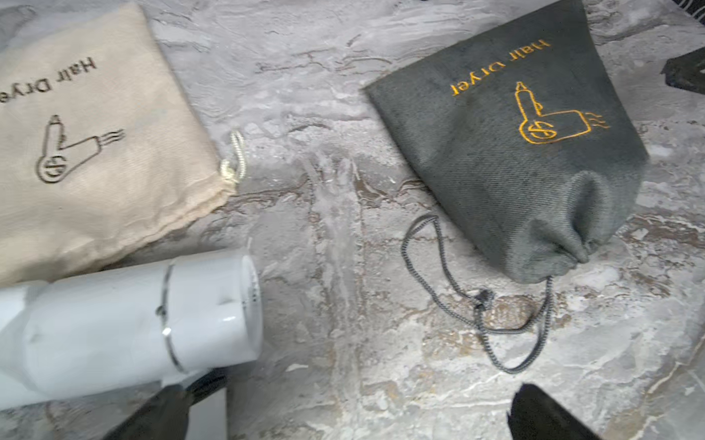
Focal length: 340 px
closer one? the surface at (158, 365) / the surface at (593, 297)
surface at (158, 365)
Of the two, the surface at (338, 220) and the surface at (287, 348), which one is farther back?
surface at (338, 220)
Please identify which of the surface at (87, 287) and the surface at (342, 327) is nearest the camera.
surface at (87, 287)
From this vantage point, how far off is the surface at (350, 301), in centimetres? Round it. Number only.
25
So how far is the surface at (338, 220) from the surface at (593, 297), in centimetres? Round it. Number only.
21
